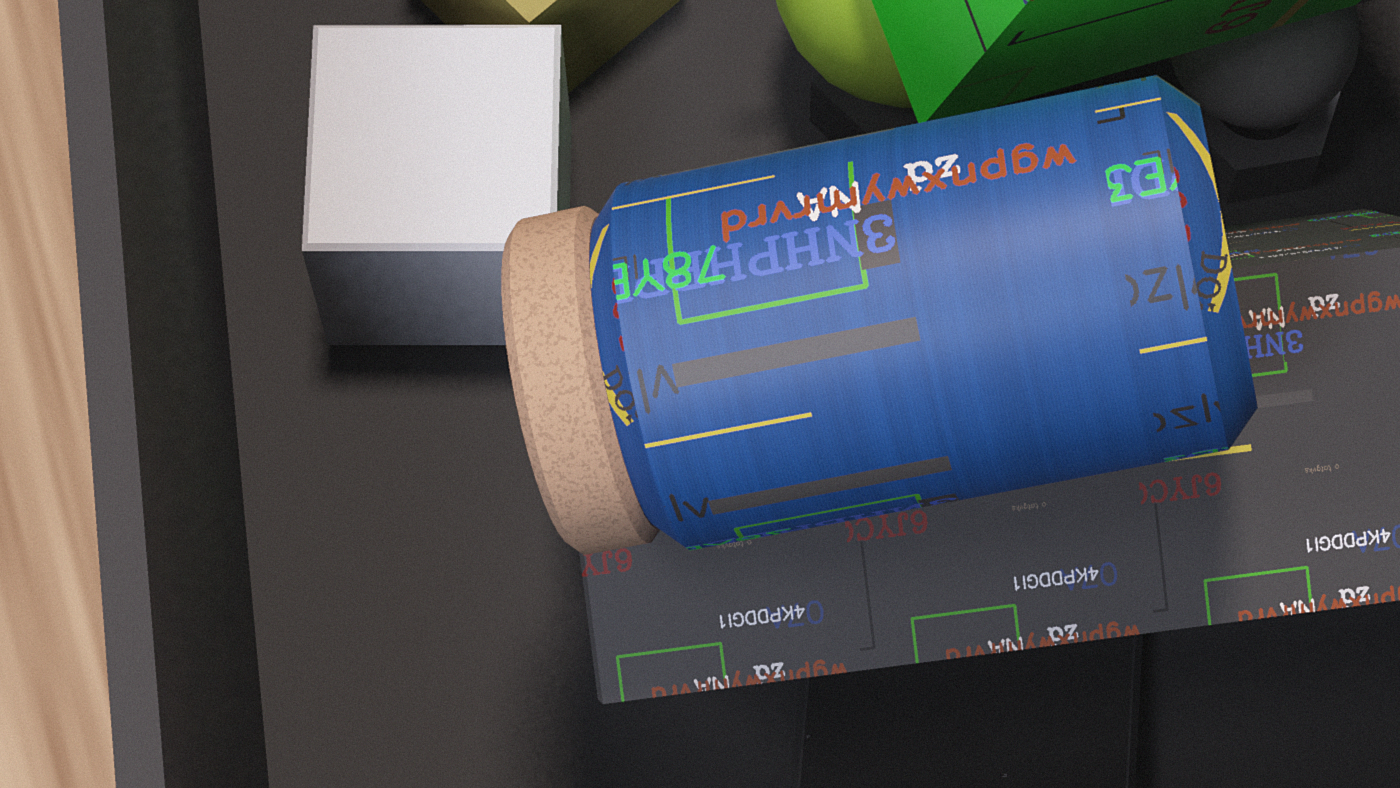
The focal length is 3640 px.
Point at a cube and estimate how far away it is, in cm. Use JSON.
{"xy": [428, 174], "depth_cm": 73.5}
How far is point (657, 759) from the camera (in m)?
0.742
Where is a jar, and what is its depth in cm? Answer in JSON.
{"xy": [880, 323], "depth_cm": 58.1}
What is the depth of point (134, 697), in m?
0.573
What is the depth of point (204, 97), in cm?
79.3
